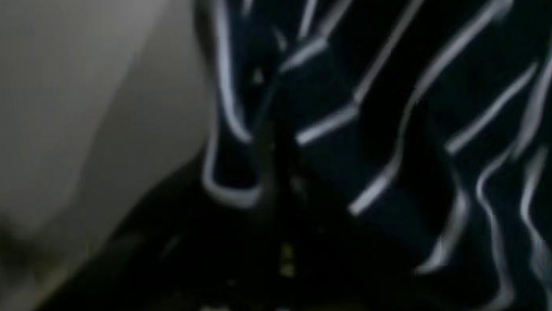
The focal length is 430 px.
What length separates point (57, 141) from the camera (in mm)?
176

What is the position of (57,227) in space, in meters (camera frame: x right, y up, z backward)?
(-0.092, -0.030, -0.174)

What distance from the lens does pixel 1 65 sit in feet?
0.57

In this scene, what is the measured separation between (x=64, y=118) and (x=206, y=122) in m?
0.06

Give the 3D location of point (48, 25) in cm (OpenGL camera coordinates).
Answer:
(-9.5, 5.4, -17.5)

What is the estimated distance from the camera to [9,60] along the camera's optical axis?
174 mm

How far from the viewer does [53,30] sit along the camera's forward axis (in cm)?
17.6

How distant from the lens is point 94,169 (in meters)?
0.18

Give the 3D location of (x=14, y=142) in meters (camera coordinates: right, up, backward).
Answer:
(-0.110, 0.005, -0.174)

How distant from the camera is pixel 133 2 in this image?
17.9 cm

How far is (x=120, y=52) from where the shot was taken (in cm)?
17.8

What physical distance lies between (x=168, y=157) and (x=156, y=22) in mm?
57

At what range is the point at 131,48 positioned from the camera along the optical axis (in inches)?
7.04

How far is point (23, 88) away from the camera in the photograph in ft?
0.57
